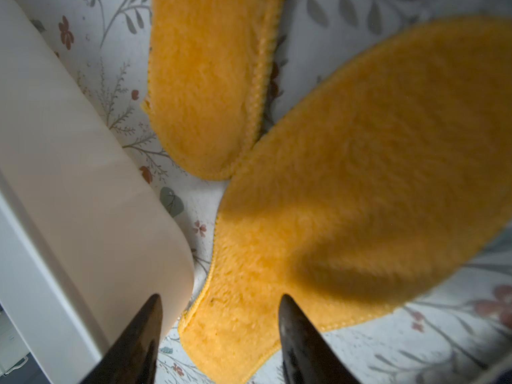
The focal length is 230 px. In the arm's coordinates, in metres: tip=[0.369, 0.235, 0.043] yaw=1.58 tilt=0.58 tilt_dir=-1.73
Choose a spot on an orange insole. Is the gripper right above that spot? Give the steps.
Orange insole: pixel (380, 156)
Spot straight below the gripper: (250, 271)
Offset right in the picture ≈ 0.042 m
Offset up in the picture ≈ 0.063 m
Picture right, in the arm's axes = (cos(yaw), sin(yaw)) = (cos(1.58), sin(1.58)) = (-0.009, 1.000)
Picture up, in the arm's axes = (-sin(yaw), cos(yaw)) = (-1.000, -0.009)
Move = offset right × picture right + offset up × picture up = 0.042 × (-0.009, 1.000) + 0.063 × (-1.000, -0.009) = (-0.063, 0.041) m
Target = tip + move = (0.369, 0.235) + (-0.063, 0.041) = (0.306, 0.276) m
Distance to move = √((-0.063)² + 0.041²) = 0.075 m
Lined up (within 0.02 m)? 0.075 ≥ 0.02, so no
